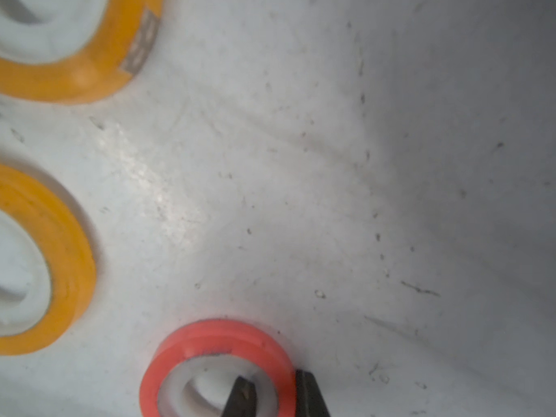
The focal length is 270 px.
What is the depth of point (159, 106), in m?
0.068
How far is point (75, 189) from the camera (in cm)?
7.5
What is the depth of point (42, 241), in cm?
7.2
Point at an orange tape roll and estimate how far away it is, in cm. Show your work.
Location: (213, 351)
Endpoints: (139, 392), (295, 385)
Size in the image = √((295 - 139)² + (392 - 385)²) = 156 px
True size ≈ 5.1 cm
Distance from the camera = focal length · true size / size in the image = 270 · 5.1 / 156 = 8.8 cm
